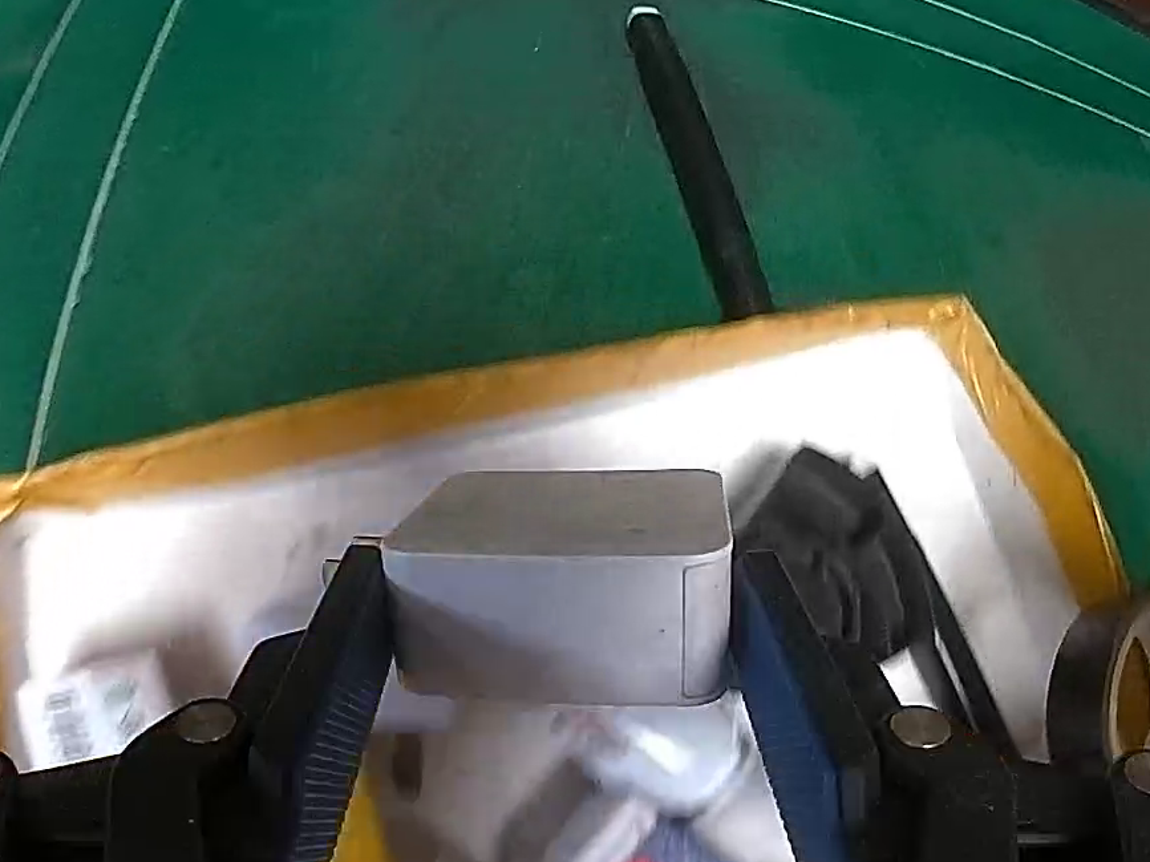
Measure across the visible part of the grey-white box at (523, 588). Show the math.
True span ≈ 4.7 cm
Opposite edges: (389, 588), (731, 588)
Span in the image = 731 − 389 = 342 px
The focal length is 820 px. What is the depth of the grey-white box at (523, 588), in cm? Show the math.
Depth = focal length × true span / span in the image = 820 × 4.7 / 342 = 11.3 cm
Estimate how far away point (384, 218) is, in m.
0.247
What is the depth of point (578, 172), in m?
0.274
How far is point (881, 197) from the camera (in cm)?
30.7
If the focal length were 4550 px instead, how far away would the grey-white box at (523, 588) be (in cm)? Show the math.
Depth = focal length × true span / span in the image = 4550 × 4.7 / 342 = 62.5 cm
